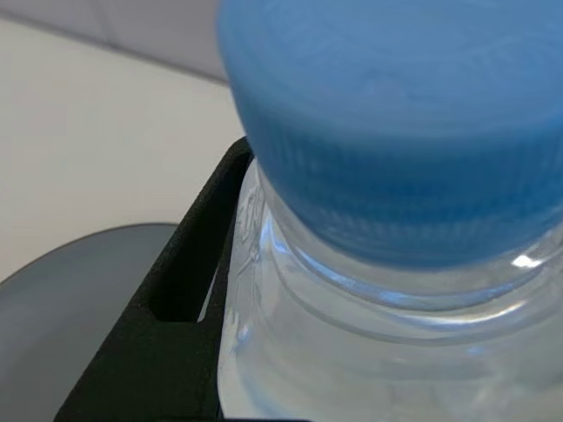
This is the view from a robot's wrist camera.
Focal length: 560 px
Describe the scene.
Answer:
A clear bottle with a blue cap fills the right side of the view, very close to the camera. A black gripper part is beside it, and a grey rounded object is partly visible at the lower left. Behind them is a pale surface with a greyish band along the top.
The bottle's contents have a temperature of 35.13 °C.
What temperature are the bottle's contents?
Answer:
35.13 °C
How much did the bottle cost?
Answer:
Can't tell from the photo
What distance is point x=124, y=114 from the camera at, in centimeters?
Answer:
Roughly 52.7 cm from the viewpoint.
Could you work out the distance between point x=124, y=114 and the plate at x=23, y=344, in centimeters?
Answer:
About 23.7 cm apart.
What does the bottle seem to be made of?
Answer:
Clear plastic
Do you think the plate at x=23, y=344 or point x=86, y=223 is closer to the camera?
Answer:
The plate at x=23, y=344, I think.
